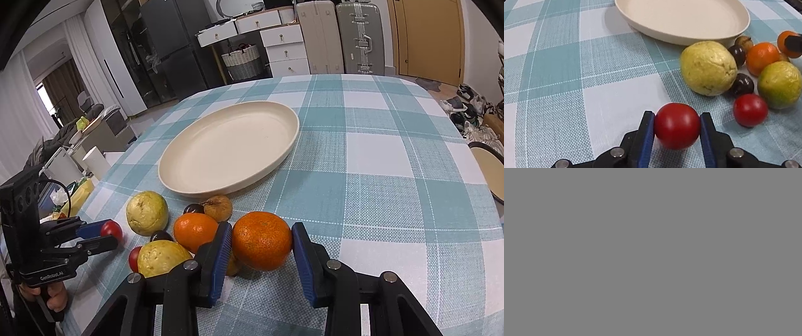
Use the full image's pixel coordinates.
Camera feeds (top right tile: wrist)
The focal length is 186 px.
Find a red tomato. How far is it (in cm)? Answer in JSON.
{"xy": [678, 126], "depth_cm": 11.2}
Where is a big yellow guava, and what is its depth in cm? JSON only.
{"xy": [708, 67], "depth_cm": 16.6}
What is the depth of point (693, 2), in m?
0.349
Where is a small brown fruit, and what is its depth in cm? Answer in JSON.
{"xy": [743, 42], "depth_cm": 24.2}
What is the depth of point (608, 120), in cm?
16.4
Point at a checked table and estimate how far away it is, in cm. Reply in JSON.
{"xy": [540, 49], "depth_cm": 20.8}
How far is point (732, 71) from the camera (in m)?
0.174
